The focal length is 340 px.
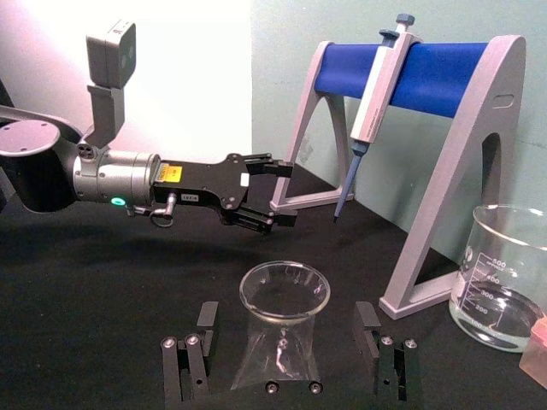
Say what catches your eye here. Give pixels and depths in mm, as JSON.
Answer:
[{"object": "erlenmeyer flask", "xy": [282, 294], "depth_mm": 190}]

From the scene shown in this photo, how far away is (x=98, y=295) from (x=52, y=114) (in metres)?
0.729

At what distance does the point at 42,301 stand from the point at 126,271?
3.52 inches

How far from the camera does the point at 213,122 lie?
1.028 m

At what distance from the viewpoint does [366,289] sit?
1.295ft

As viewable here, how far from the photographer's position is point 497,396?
0.894 feet

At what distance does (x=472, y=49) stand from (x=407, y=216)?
275 millimetres

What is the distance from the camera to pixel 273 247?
0.472 meters

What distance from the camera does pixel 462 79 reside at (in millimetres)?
306

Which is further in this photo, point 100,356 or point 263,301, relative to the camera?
point 100,356

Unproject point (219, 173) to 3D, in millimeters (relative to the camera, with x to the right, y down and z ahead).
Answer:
(-55, -33, 355)

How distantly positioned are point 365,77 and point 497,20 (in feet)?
0.477

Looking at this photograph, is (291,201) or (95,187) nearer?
(95,187)

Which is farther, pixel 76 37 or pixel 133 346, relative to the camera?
pixel 76 37

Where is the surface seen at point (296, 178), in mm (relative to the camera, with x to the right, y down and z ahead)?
(54, -59, 738)

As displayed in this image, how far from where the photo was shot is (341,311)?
0.359 m

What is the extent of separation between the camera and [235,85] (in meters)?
1.002

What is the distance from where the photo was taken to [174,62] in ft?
3.037
